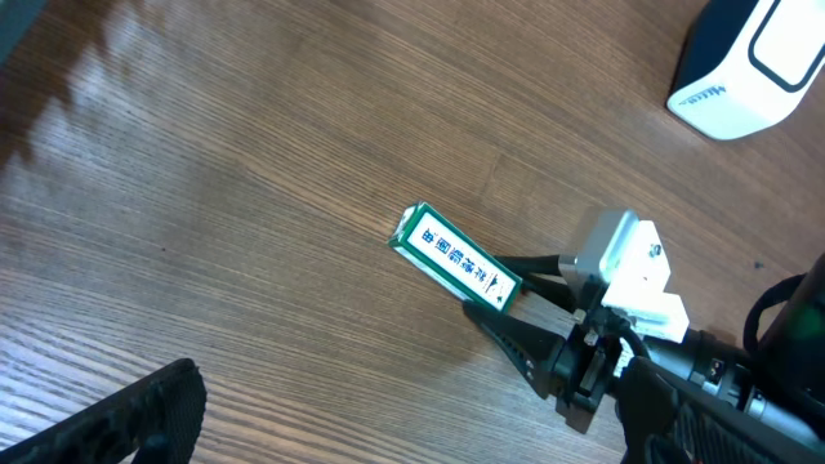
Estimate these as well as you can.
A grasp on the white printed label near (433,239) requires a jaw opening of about 2 cm.
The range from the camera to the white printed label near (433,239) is 27 cm.
